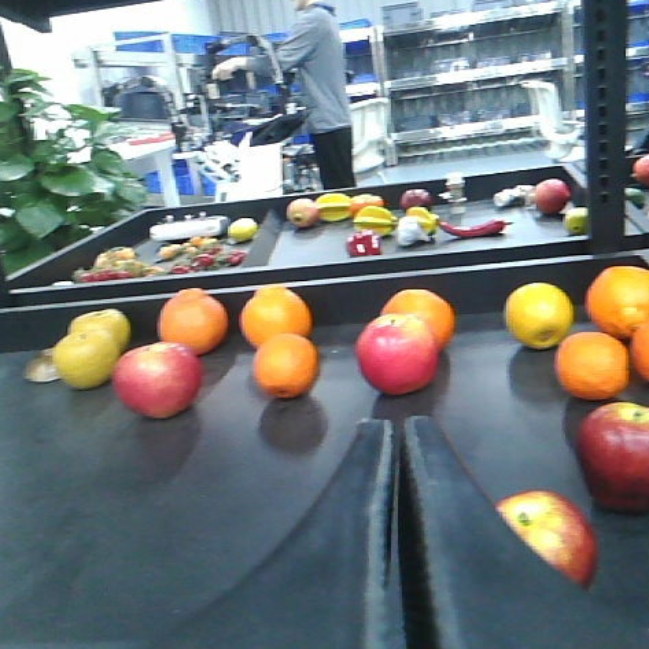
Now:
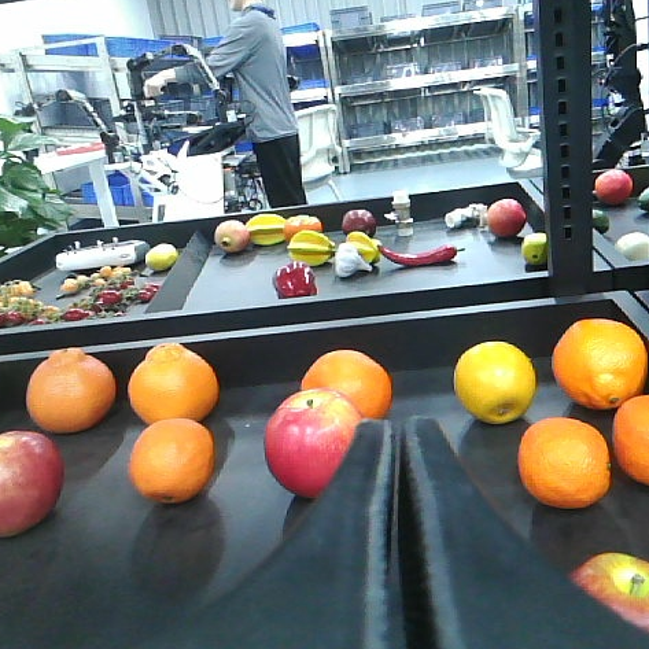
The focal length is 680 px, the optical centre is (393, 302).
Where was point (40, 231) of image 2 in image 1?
[121, 212]
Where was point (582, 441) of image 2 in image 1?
[606, 346]
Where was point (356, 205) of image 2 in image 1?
[413, 185]
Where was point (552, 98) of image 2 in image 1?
[593, 85]
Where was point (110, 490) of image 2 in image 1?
[233, 391]
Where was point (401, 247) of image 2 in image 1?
[455, 222]
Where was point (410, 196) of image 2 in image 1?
[464, 178]
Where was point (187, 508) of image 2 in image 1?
[296, 401]
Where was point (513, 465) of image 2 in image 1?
[551, 372]
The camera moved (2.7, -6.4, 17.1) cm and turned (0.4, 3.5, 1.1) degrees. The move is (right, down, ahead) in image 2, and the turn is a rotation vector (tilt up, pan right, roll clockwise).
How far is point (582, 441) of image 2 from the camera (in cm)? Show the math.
Same point in image 1: (606, 346)
Lens distortion: small
Corrected for the turn = (606, 346) rotated by (-0.4, -3.5, -1.1) degrees = (562, 346)
Disparity in y = 346 - 441 = -95 px
Pixels from centre = 346 - 302 = 44 px
Depth = (focal length * move down - pixels from centre * move ahead) / disparity = (680 * (-6.4) - 44 * 17.1) / (-95) = (-4352 - 752.4) / (-95) = -5104.4 / (-95) = 53.7 cm
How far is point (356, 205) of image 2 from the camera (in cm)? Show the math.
Same point in image 1: (413, 185)
Lens distortion: small
Corrected for the turn = (413, 185) rotated by (-0.4, -3.5, -1.1) degrees = (369, 190)
Disparity in y = 190 - 205 = -15 px
Pixels from centre = 190 - 302 = -112 px
Depth = (focal length * move down - pixels from centre * move ahead) / disparity = (680 * (-6.4) - (-112) * 17.1) / (-15) = (-4352 - (-1915.2)) / (-15) = -2436.8 / (-15) = 162.5 cm
